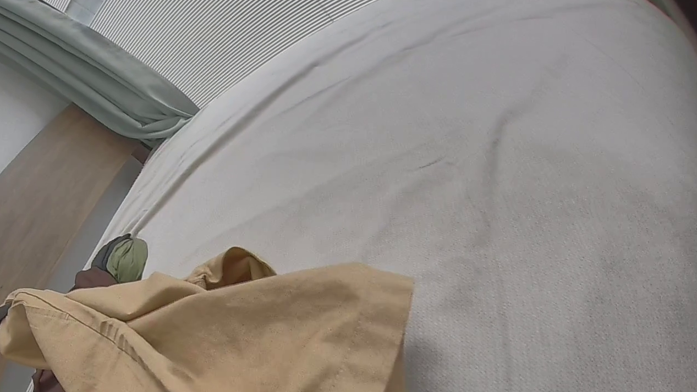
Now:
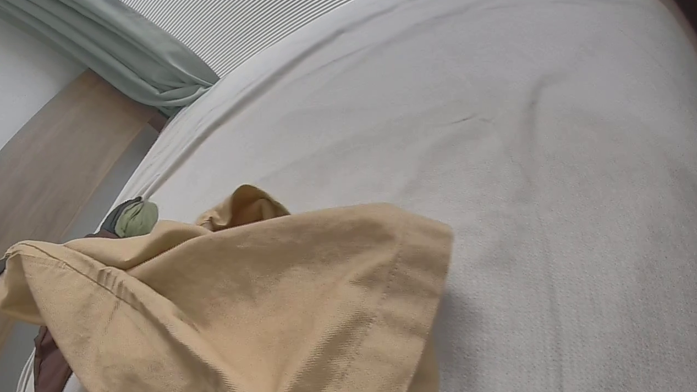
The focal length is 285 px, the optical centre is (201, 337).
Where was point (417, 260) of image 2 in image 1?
[379, 316]
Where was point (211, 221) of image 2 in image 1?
[204, 279]
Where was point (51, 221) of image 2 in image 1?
[42, 256]
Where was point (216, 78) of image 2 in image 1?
[195, 109]
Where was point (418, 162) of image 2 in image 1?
[386, 209]
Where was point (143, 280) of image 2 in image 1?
[142, 333]
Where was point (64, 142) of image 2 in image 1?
[51, 178]
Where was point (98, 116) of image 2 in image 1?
[83, 150]
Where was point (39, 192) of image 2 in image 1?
[28, 228]
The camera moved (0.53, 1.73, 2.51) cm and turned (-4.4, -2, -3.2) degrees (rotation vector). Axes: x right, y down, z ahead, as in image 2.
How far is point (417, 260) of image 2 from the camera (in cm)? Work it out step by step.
In image 1: (379, 316)
Lens distortion: too large to triangulate
Depth ~ 9.4 cm
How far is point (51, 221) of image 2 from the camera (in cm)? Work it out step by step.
In image 1: (42, 256)
Lens distortion: too large to triangulate
Depth ~ 91.7 cm
